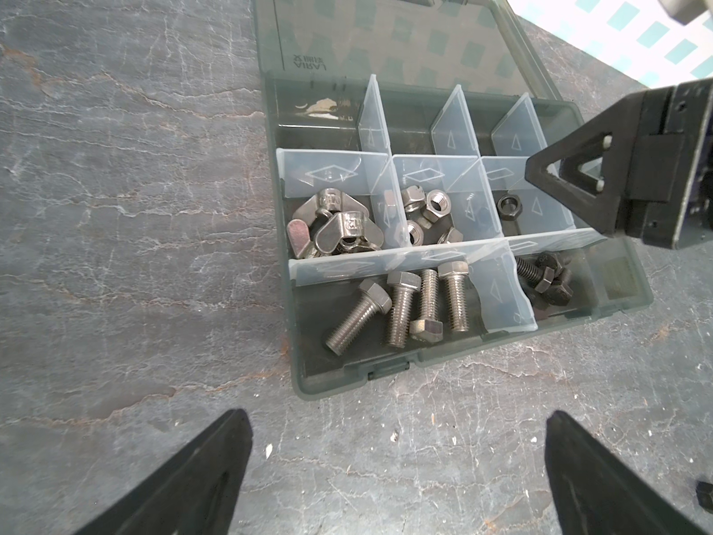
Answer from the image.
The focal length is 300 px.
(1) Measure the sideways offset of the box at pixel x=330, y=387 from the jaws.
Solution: 3.2cm to the left, roughly.
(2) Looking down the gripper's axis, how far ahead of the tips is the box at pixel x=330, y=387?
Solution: It's 5.4cm.
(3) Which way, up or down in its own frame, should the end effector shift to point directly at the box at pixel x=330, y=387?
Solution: Move down.
